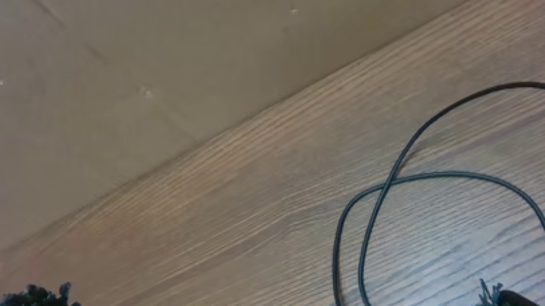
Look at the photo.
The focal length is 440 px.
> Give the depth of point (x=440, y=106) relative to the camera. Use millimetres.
465
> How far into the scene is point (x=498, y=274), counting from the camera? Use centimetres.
37.3
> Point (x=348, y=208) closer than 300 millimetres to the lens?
No.
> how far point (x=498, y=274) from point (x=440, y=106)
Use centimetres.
18.1
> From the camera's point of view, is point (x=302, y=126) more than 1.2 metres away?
No.
